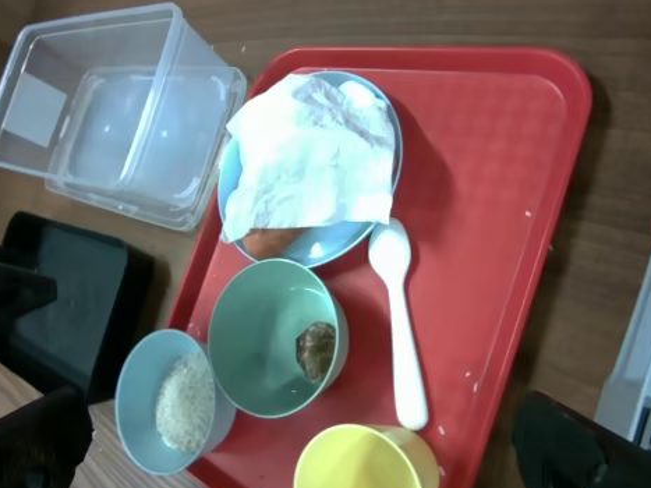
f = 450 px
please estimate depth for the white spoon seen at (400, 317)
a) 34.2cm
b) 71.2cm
a) 34.2cm

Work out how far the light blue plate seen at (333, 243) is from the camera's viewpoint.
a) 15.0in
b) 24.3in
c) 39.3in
a) 15.0in

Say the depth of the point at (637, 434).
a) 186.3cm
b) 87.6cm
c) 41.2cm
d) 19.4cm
d) 19.4cm

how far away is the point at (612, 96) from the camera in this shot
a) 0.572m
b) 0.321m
b) 0.321m

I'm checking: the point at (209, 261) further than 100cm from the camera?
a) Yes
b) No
b) No

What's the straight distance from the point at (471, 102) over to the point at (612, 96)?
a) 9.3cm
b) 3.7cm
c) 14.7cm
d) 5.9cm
a) 9.3cm

